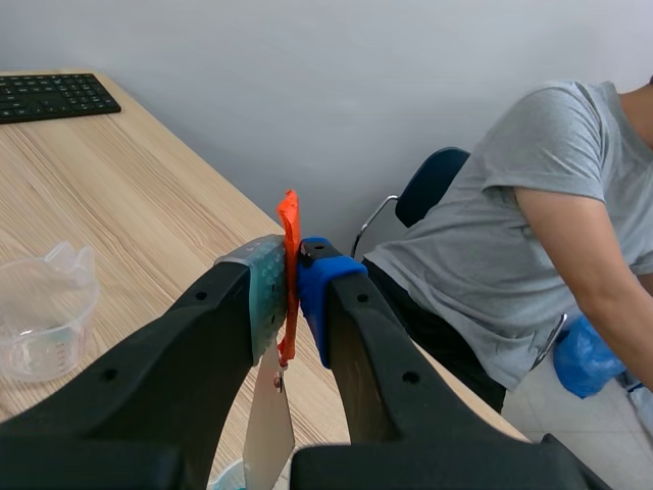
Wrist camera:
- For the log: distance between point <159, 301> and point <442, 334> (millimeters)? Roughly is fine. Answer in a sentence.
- The estimated distance from point <442, 334> to point <159, 301> is 526 mm.
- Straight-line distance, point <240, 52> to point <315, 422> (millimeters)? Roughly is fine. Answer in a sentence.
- The straight-line distance between point <240, 52> and point <315, 422> is 705 mm.
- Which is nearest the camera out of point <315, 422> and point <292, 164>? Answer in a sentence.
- Measured from the camera, the closer of point <315, 422> and point <292, 164> is point <315, 422>.
